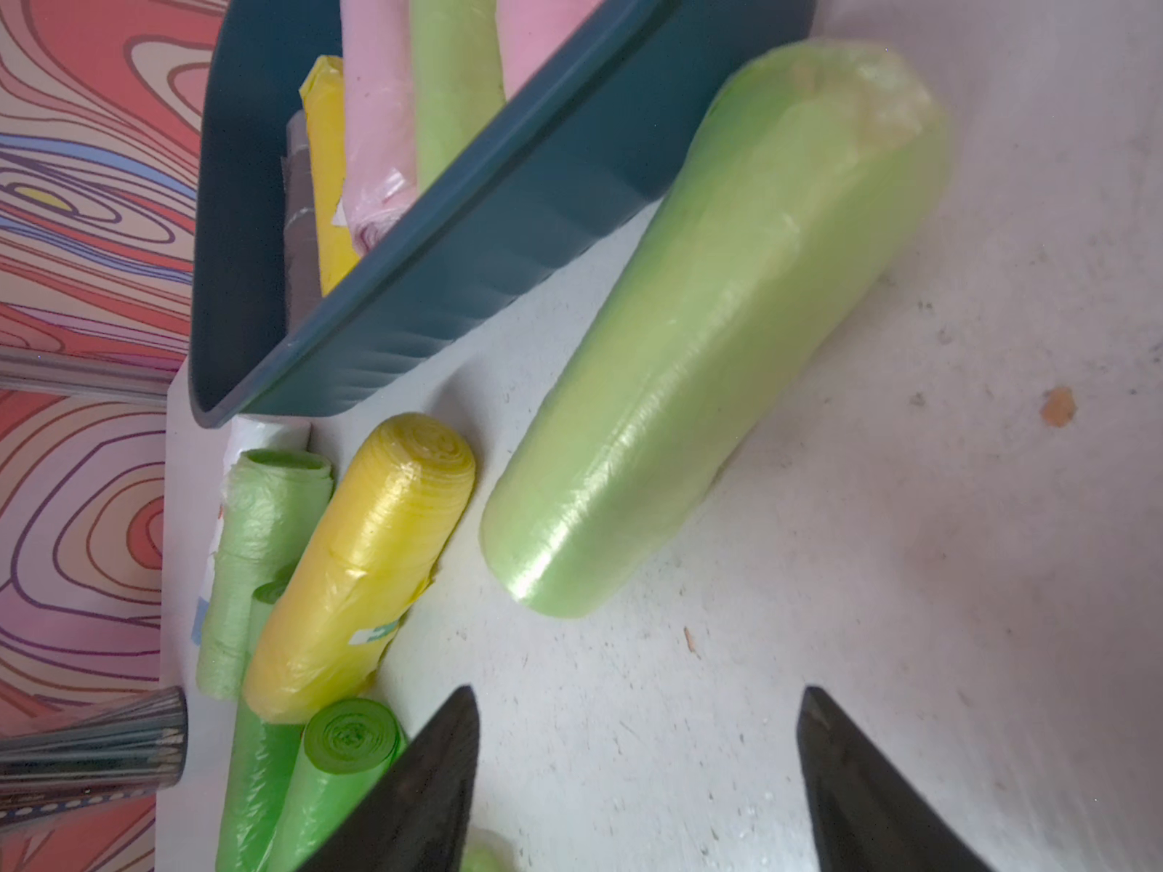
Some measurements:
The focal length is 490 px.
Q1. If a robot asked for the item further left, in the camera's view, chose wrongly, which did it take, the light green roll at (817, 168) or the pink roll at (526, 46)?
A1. The light green roll

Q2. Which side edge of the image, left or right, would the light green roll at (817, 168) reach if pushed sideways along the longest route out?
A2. Left

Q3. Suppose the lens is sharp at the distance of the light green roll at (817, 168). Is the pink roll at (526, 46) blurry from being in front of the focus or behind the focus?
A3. Behind the focus

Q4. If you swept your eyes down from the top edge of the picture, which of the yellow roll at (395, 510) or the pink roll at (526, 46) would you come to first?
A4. The pink roll

